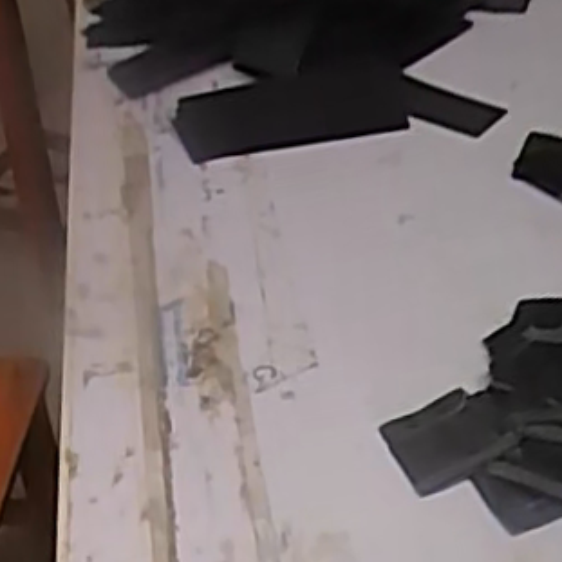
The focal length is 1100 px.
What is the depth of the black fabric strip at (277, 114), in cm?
76.6
